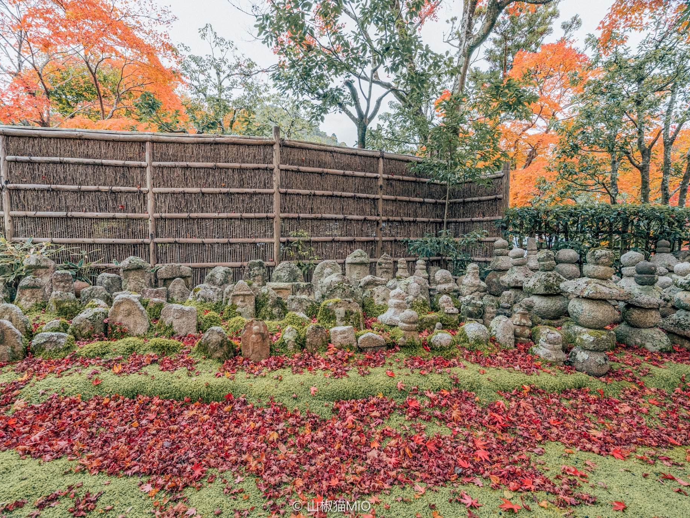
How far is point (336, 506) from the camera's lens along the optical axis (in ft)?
5.72

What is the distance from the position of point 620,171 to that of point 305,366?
9.96m

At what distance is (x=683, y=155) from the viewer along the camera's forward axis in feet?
25.7

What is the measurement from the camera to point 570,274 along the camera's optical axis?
15.9 feet

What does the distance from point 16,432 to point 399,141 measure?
861 cm

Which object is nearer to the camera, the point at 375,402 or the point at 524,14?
the point at 375,402

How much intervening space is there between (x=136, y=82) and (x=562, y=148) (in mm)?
13258

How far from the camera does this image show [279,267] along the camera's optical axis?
5.37 m

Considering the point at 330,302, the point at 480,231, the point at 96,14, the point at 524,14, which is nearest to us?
the point at 330,302

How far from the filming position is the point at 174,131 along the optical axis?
788cm

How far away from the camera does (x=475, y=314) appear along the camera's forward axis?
412 cm

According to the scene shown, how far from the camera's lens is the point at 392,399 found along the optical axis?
2.66 metres

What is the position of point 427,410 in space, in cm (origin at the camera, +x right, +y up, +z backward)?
(66, -124, -257)

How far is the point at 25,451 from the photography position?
189cm

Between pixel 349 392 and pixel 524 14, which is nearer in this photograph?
pixel 349 392

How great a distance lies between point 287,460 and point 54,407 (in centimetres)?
190

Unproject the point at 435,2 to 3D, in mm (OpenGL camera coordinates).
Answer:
(3118, 8848, -10893)

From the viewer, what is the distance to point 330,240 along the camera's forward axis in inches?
259

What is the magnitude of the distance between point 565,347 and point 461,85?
26.9 ft

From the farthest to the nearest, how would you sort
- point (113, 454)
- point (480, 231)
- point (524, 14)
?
point (524, 14), point (480, 231), point (113, 454)

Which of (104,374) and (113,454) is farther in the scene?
(104,374)

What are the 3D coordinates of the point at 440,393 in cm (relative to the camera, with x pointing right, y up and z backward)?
(83, -118, -274)

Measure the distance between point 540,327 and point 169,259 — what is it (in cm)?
593
